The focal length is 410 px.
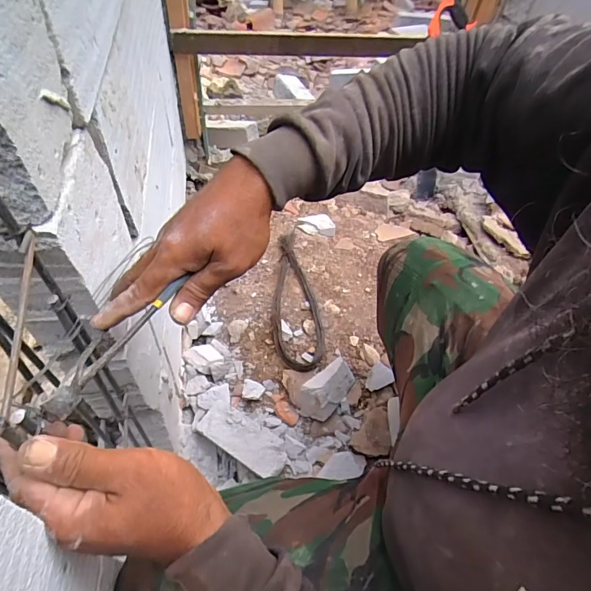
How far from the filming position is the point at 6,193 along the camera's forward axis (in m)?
0.28

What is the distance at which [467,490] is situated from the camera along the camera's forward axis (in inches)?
10.22

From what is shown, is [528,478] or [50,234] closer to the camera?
[528,478]

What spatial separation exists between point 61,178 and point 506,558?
0.40 meters

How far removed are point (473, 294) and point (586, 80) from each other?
1.002 feet

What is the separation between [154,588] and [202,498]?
0.11m

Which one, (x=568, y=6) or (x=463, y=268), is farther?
(x=568, y=6)

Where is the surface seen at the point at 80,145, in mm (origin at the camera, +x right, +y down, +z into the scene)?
(-198, -138, 382)

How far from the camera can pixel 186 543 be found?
0.854 feet

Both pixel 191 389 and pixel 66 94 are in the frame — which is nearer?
pixel 66 94

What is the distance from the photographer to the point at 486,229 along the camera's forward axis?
1264 mm

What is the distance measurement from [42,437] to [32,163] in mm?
184

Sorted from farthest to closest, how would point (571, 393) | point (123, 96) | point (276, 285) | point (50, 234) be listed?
point (276, 285) > point (123, 96) > point (50, 234) > point (571, 393)

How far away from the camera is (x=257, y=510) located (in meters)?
0.37

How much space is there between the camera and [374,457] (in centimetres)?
78.6

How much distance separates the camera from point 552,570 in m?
0.18

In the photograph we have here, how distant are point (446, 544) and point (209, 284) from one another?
255 mm

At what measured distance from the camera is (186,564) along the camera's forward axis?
25.7cm

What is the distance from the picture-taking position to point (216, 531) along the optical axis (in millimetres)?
270

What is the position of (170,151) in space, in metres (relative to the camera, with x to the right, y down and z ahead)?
(-0.322, -0.369, 1.063)

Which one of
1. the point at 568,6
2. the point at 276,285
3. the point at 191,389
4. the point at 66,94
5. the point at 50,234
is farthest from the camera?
the point at 568,6

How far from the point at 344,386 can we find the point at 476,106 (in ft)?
2.00

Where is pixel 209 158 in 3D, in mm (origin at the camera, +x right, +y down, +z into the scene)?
(-300, -478, 1443)
